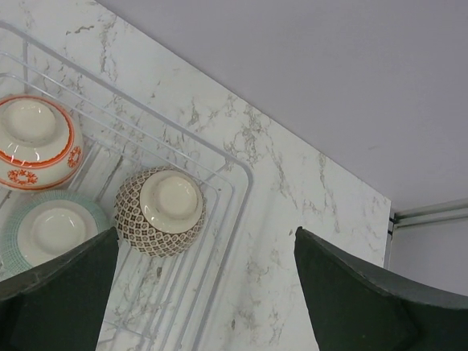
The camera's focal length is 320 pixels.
(1) how much further forward from fingertips to the brown patterned bowl located at column 159, row 215
I need it in inches. No need to be exact.
Solution: 5 in
(2) hmm, the red-rimmed white bowl located at column 27, row 142... left of my hand or right?
Solution: left
(3) what sideways move puts the gripper in line with the brown patterned bowl located at column 159, row 215? I need it in inches. No need to be exact.
Solution: left: 2 in
(4) How far should I advance the hand so its fingertips are level with the red-rimmed white bowl located at column 27, row 142? I need it in inches. No need to be exact.
Solution: 6 in
